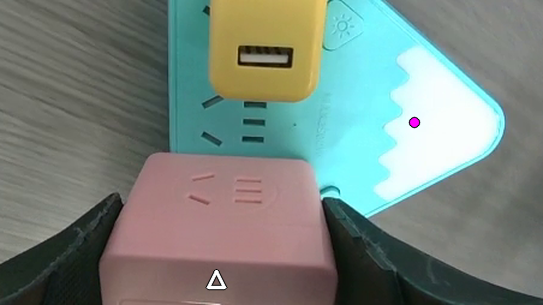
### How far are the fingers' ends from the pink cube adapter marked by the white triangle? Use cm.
3.6

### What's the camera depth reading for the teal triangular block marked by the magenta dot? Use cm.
16.0

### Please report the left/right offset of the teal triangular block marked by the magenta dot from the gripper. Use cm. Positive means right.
6.5

